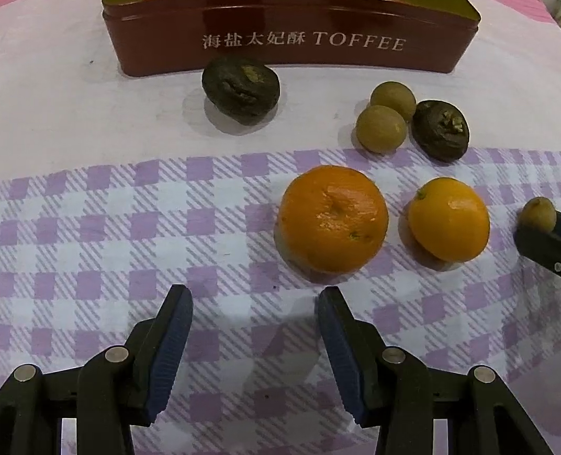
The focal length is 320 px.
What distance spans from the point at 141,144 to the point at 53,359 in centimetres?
11.2

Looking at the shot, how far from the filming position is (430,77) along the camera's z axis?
188 millimetres

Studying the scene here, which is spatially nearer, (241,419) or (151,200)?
(241,419)

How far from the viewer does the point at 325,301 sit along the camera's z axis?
111 mm

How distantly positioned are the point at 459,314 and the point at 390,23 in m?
0.159

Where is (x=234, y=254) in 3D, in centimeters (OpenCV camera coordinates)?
(-1.9, 1.1, 13.3)

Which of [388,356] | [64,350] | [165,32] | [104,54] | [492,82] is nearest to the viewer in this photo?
[388,356]

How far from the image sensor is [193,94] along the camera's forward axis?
15.9cm

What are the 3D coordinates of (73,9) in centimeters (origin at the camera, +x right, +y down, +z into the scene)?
(-17.3, -18.5, 18.3)

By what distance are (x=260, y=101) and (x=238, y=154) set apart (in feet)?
0.091

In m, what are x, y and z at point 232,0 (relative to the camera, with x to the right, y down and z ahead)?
(-0.021, -0.109, 0.126)

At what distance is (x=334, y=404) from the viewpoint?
0.118 metres

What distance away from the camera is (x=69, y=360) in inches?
4.25

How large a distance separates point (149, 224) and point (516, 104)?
277 mm

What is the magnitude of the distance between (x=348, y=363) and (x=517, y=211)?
0.513ft

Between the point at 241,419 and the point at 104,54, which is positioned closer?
the point at 241,419

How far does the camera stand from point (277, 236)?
0.454ft

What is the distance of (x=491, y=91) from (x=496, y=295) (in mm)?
159

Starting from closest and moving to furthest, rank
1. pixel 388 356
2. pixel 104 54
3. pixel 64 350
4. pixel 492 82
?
1. pixel 388 356
2. pixel 64 350
3. pixel 104 54
4. pixel 492 82

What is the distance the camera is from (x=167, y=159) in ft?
0.469

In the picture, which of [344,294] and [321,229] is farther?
[344,294]

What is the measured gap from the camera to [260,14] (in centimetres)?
13.7

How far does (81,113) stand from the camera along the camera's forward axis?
148 millimetres
